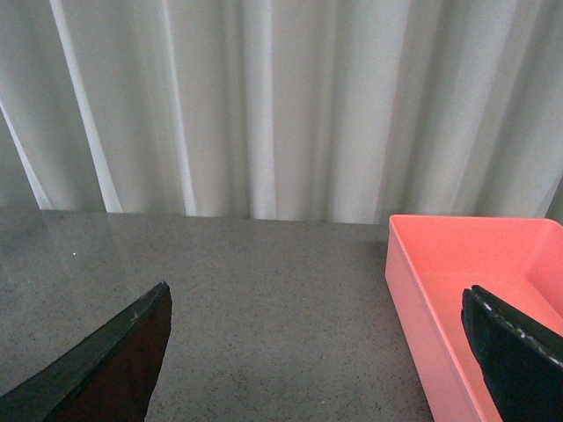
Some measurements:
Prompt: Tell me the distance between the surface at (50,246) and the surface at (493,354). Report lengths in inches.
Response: Estimated: 27.7 inches.

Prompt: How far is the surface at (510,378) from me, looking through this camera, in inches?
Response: 3.2 inches from the camera.

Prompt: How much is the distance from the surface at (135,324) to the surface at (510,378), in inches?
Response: Around 3.4 inches.

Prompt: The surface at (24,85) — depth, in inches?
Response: 23.4 inches, roughly.

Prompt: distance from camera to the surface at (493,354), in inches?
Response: Approximately 3.4 inches.

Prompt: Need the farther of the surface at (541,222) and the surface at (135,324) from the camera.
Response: The surface at (541,222), I'd say.

